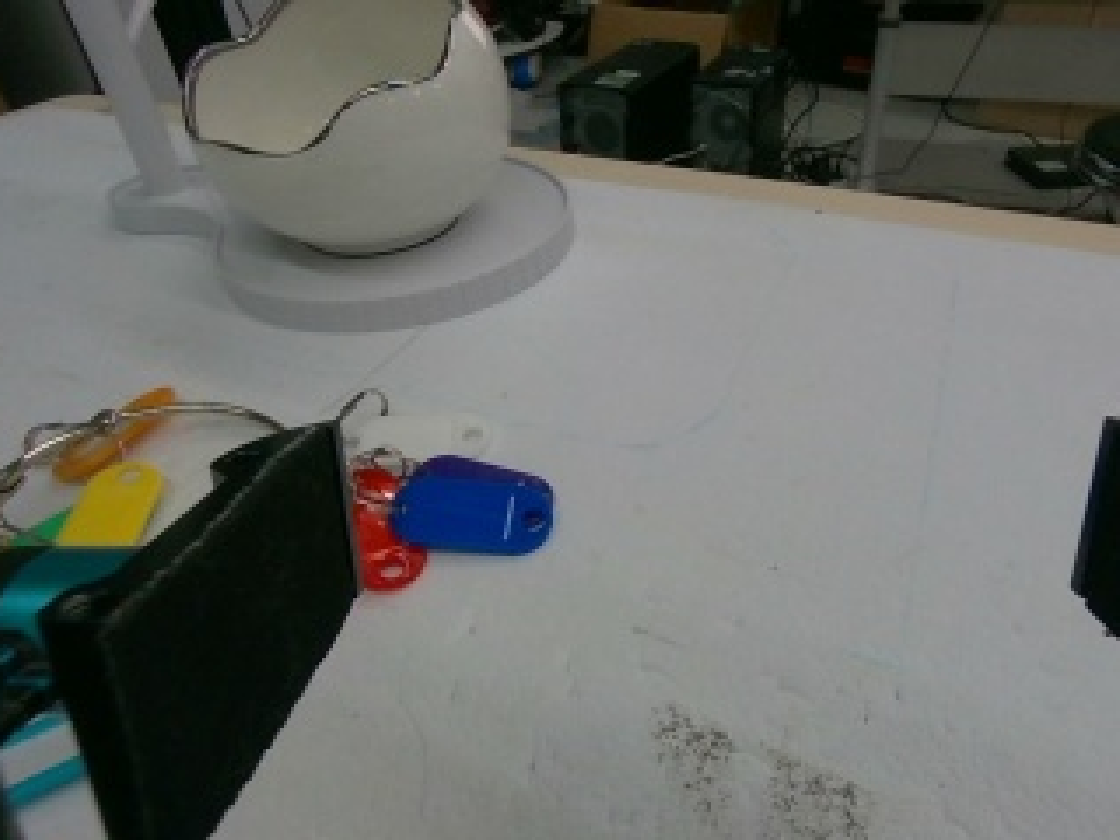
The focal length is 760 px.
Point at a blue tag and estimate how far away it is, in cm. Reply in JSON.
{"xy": [470, 505], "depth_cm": 21.9}
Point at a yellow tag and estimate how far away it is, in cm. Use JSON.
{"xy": [117, 505], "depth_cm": 22.7}
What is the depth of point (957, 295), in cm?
32.0
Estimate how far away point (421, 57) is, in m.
0.349
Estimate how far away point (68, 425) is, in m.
0.261
